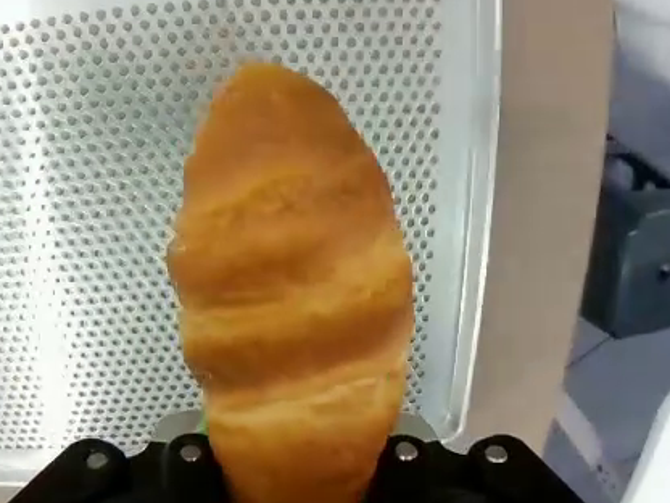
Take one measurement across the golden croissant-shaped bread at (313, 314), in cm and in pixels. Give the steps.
Actual size ≈ 4.3 cm
Edges: (183, 339), (411, 297)
Size in pixels = √((411 - 183)² + (339 - 297)²) = 232 px
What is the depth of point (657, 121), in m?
1.283
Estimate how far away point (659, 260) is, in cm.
93.3
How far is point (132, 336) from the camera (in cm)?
31.9
